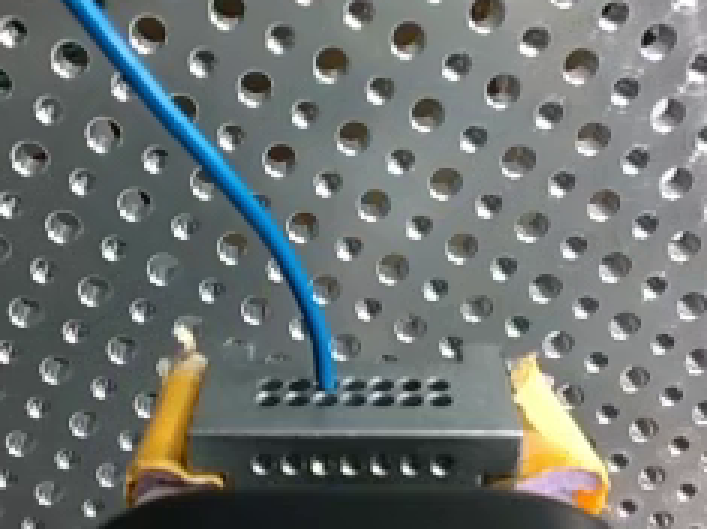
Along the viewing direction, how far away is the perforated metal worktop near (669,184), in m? 0.257 meters
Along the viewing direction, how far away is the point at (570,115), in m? 0.239 meters
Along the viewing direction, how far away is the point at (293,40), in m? 0.225 meters
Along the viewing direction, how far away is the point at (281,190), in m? 0.240 meters
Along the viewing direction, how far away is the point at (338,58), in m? 0.233 meters
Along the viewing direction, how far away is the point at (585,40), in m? 0.230 meters
